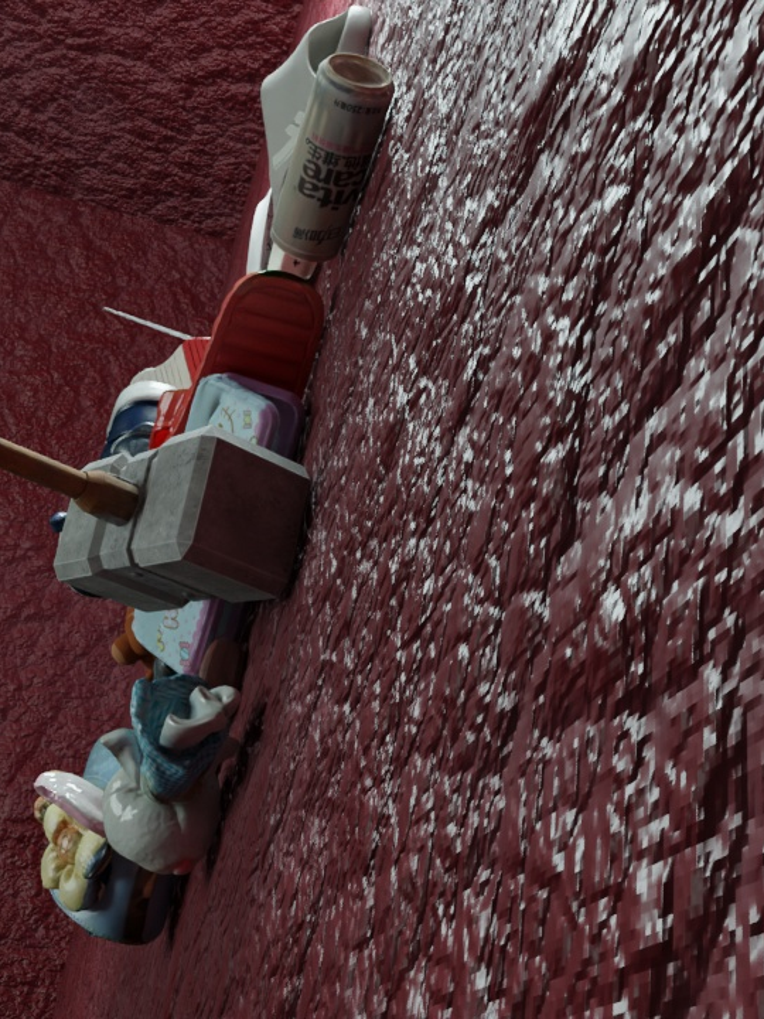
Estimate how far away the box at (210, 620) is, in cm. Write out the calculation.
Endpoints: (257, 381), (177, 672)
Physical size ≈ 21.4 cm
Size in the image = √((257 - 177)² + (672 - 381)²) = 302 px
Focal length ≈ 1300 px
Depth = focal length × physical size / size in the image = 1300 × 21.4 / 302 = 92.1 cm
